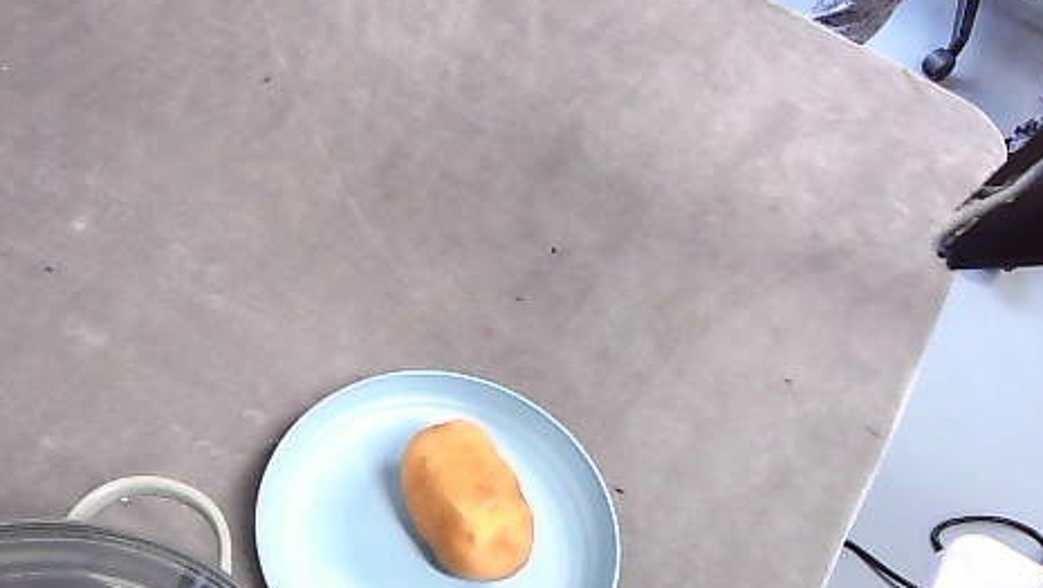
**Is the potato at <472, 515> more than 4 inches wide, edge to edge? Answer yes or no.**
no

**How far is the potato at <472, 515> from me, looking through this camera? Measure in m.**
0.517 metres

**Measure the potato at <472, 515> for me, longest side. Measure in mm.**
88 millimetres

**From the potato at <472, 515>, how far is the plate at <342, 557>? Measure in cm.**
8.0 centimetres

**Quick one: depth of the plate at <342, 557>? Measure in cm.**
55.0 centimetres

